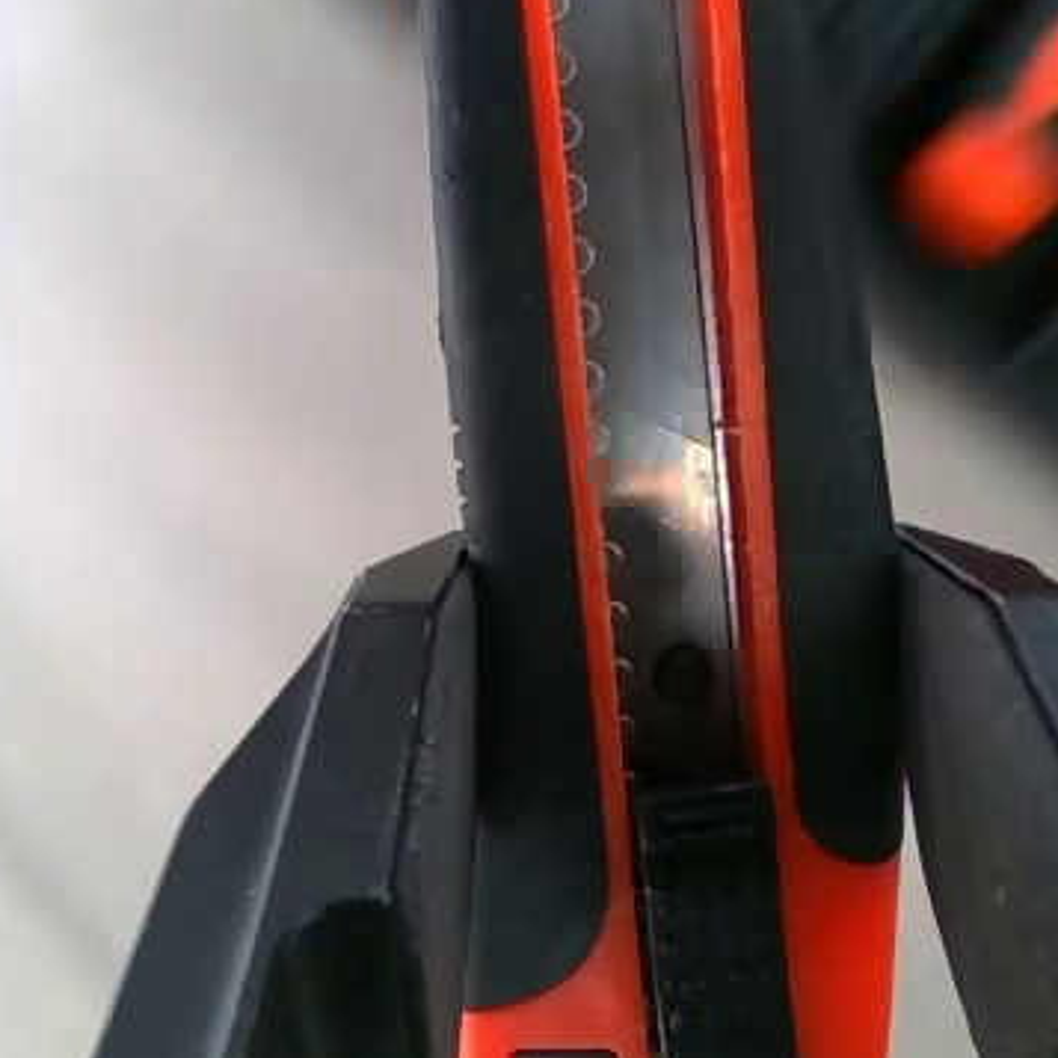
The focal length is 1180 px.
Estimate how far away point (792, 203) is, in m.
0.097
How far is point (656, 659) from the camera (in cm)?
9.5
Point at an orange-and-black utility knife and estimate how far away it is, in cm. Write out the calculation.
Pixel: (656, 330)
Opposite edges: (462, 489), (883, 474)
Size in pixels = √((883 - 462)² + (489 - 474)²) = 421 px
Real size ≈ 3.4 cm
Distance = focal length · real size / size in pixels = 1180 · 3.4 / 421 = 9.5 cm
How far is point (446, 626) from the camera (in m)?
0.081
